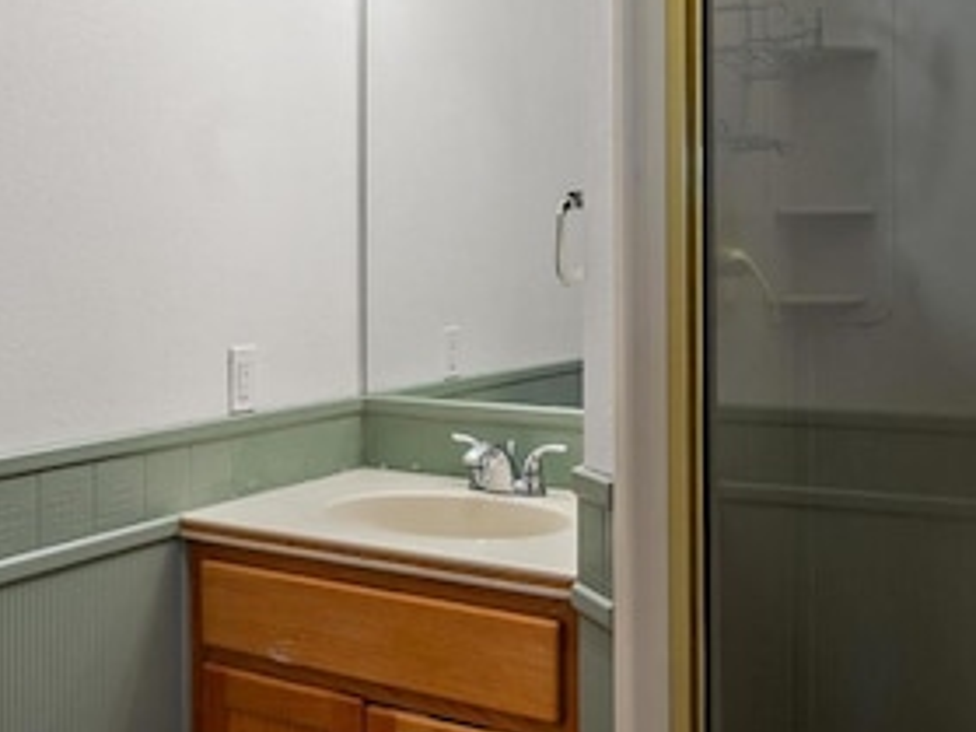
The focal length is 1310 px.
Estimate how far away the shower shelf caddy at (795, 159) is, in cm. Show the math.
Edges: (797, 11), (795, 313)
Physical size ~ 29.3 cm
Size in pixels = sqrt((797 - 795)**2 + (313 - 11)**2) = 302 px
Distance = focal length * physical size / size in pixels = 1310 * 29.3 / 302 = 127.1 cm
